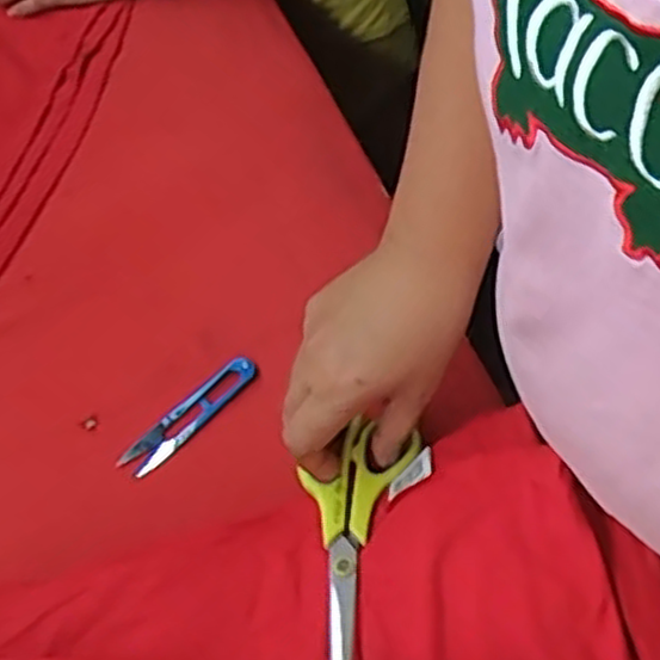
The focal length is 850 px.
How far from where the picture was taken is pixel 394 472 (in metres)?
0.513

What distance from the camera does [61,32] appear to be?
78.6cm

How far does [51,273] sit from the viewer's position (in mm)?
654

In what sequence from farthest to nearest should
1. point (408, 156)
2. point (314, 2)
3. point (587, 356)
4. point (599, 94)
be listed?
point (314, 2)
point (408, 156)
point (587, 356)
point (599, 94)

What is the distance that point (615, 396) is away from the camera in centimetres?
32.3

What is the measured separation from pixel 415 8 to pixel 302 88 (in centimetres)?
33.5

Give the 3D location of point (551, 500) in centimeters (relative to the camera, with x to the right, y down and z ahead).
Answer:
(11.7, 8.9, 44.5)

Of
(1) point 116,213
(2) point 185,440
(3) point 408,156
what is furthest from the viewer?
(1) point 116,213

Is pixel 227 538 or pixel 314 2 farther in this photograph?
pixel 314 2

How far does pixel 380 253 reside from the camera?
475mm

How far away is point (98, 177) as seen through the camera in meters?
0.711

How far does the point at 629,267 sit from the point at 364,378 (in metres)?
0.215

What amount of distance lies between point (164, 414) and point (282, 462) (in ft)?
0.279

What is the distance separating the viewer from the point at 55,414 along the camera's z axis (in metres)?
0.601

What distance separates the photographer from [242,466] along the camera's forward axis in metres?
0.582

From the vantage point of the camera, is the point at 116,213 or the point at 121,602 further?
the point at 116,213

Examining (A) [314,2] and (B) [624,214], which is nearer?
(B) [624,214]

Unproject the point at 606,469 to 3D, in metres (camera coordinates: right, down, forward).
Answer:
(0.122, 0.061, 0.370)

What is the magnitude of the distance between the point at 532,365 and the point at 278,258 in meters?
0.290

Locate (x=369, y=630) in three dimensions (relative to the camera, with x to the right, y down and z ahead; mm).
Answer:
(22, 156, 459)

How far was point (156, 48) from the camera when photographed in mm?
752

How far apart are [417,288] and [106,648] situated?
9.79 inches

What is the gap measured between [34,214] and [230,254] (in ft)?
0.536
